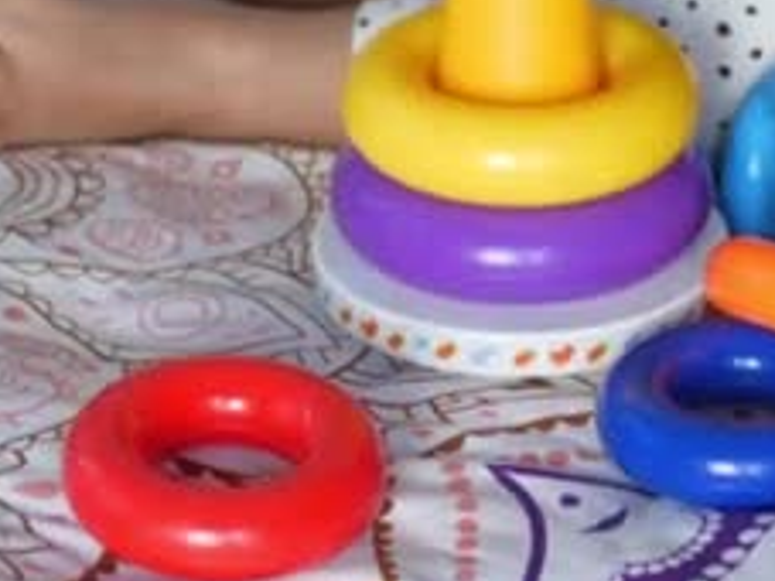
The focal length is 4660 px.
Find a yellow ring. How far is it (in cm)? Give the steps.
Location: (520, 131)
Endpoints: (343, 121), (694, 121)
Apparent size = 694 - 343 = 351 px
Physical size ≈ 11.0 cm
Distance = focal length × physical size / apparent size = 4660 × 11.0 / 351 = 146.0 cm
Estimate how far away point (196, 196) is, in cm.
158.9
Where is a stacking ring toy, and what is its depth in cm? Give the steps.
Location: (503, 322)
Endpoints: (329, 312), (691, 316)
Apparent size = √((691 - 329)² + (316 - 312)²) = 362 px
Physical size ≈ 11.4 cm
Distance = focal length × physical size / apparent size = 4660 × 11.4 / 362 = 146.8 cm
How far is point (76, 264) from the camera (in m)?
1.541
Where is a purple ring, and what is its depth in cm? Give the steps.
Location: (520, 234)
Endpoints: (343, 234), (698, 234)
Apparent size = 698 - 343 = 355 px
Physical size ≈ 11.2 cm
Distance = focal length × physical size / apparent size = 4660 × 11.2 / 355 = 147.0 cm
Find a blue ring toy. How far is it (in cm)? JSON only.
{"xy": [735, 449], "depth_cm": 139.8}
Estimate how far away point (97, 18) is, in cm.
161.0
